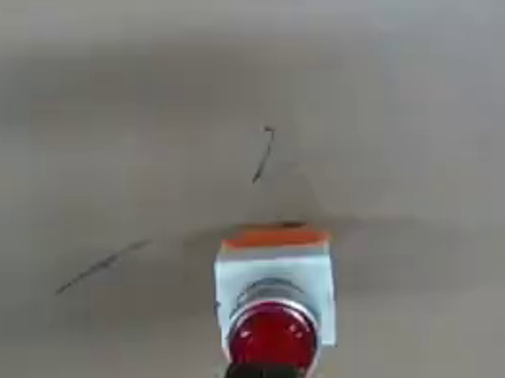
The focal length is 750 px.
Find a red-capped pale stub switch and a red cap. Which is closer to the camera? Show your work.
Red-capped pale stub switch: at (274, 270), depth ~ 23.2 cm
Red cap: at (274, 334), depth ~ 20.6 cm
Comparison: 20.6 < 23.2
Closer: red cap
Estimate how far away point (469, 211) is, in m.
0.28
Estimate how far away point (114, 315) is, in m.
0.28
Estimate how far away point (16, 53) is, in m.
0.27
